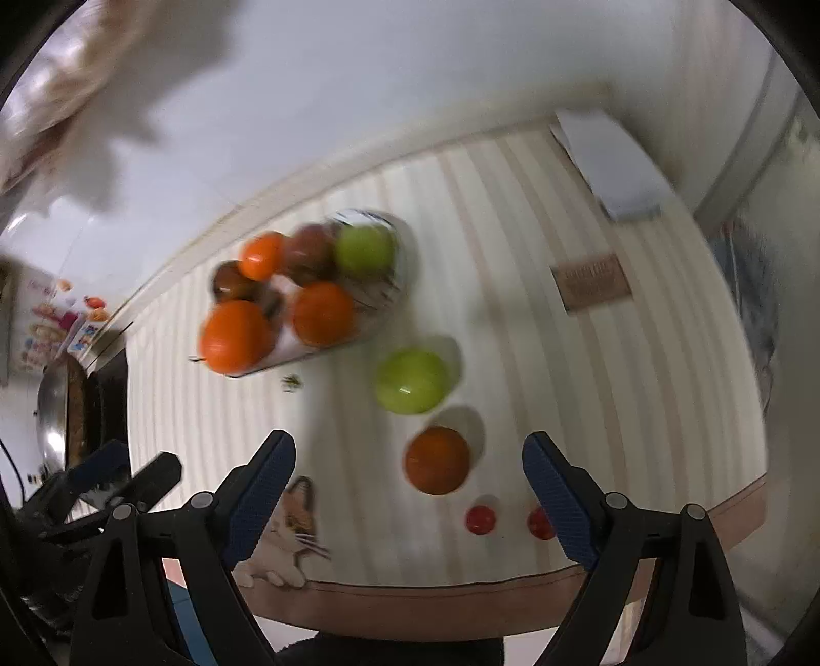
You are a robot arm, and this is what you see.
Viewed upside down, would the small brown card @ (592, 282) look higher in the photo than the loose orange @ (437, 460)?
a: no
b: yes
a: no
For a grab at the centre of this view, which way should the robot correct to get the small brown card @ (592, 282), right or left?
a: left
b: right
b: right
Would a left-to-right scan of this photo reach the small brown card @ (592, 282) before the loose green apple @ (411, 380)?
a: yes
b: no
b: no
